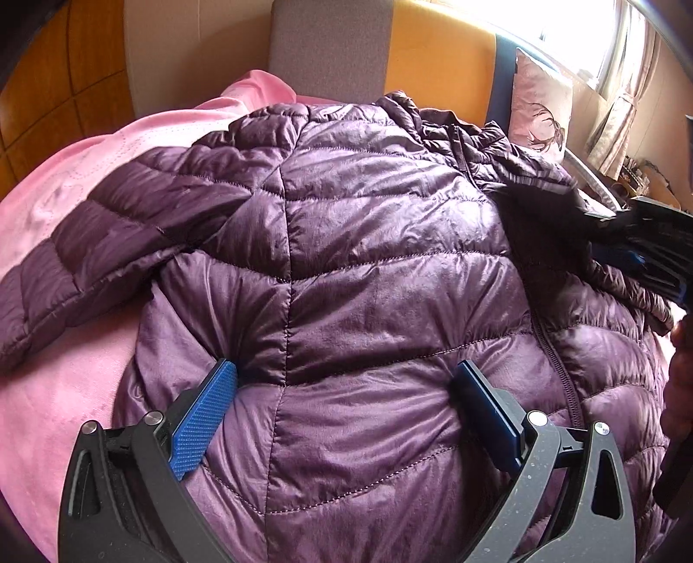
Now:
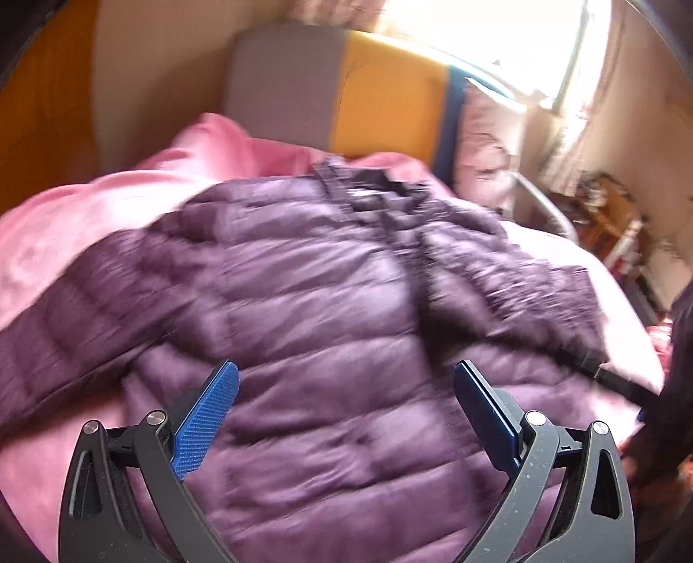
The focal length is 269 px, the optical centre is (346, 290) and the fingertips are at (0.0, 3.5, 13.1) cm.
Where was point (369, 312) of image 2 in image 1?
[463, 224]
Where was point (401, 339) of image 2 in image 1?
[500, 258]
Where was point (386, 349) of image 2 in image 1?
[486, 266]
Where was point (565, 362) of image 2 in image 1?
[641, 316]
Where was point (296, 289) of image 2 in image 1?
[373, 194]
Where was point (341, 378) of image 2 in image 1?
[441, 293]
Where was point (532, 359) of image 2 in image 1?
[616, 306]
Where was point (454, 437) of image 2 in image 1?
[568, 377]
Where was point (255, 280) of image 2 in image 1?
[325, 181]
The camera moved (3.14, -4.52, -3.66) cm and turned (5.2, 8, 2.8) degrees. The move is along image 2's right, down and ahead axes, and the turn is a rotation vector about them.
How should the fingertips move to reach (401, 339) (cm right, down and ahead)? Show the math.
In image 1: (500, 258)
Lens distortion: too large to triangulate
Depth by eye ≈ 19.3 cm
Right of the camera ≈ 4.1 cm
Down from the camera ≈ 3.6 cm
Offset = (right, down, depth) − fingertips = (4.1, 3.6, 19.3) − (0.0, 3.5, 13.1) = (4.1, 0.1, 6.2) cm
Between the fingers? no
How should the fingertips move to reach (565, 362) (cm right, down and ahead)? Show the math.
In image 1: (641, 316)
Lens distortion: too large to triangulate
Depth by eye ≈ 19.1 cm
Right of the camera ≈ 21.5 cm
Down from the camera ≈ 7.1 cm
Offset = (right, down, depth) − fingertips = (21.5, 7.1, 19.1) − (0.0, 3.5, 13.1) = (21.5, 3.6, 6.0) cm
Between the fingers? no
